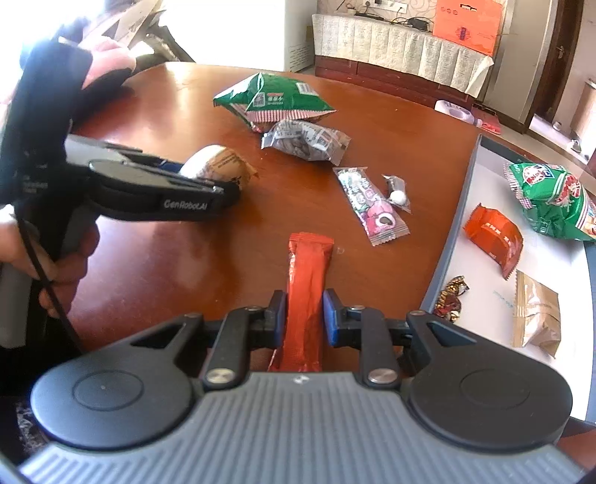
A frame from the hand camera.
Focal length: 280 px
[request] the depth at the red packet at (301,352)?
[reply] 0.117 metres
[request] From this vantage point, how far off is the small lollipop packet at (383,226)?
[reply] 0.222 metres
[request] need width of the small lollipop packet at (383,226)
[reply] 0.030 metres
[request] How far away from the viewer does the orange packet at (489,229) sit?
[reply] 0.196 metres
